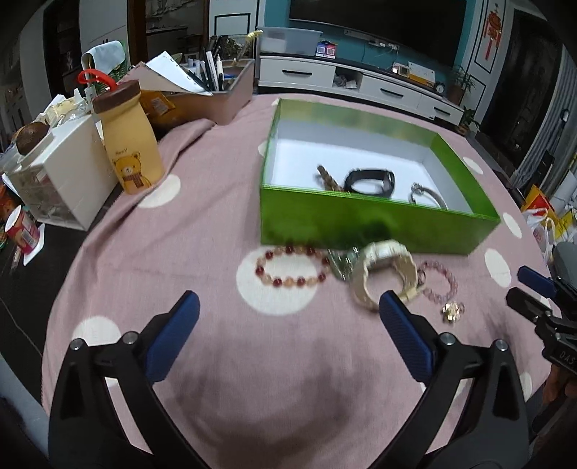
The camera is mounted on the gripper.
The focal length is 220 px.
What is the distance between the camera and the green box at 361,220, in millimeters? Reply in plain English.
The depth of the green box at 361,220 is 179 mm.

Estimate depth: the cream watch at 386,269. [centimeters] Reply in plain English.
The estimated depth of the cream watch at 386,269 from the camera is 20.6 cm.

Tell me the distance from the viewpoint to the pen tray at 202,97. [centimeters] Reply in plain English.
The pen tray at 202,97 sits 30.9 cm from the camera.

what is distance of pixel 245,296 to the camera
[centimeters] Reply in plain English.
The camera is separated from pixel 245,296 by 17.9 cm.

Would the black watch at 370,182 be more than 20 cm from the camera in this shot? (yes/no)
yes

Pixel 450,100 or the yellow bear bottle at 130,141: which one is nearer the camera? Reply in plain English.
Out of pixel 450,100 and the yellow bear bottle at 130,141, closest to the camera is the yellow bear bottle at 130,141.

